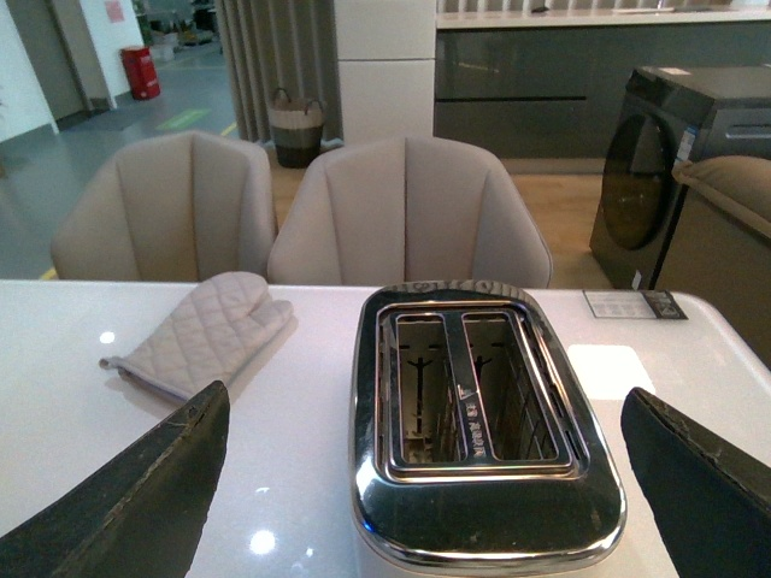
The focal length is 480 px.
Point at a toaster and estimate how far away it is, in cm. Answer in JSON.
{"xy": [486, 476], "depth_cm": 25.6}
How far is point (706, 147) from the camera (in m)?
1.48
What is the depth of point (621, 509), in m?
0.24
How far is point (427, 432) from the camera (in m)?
0.45
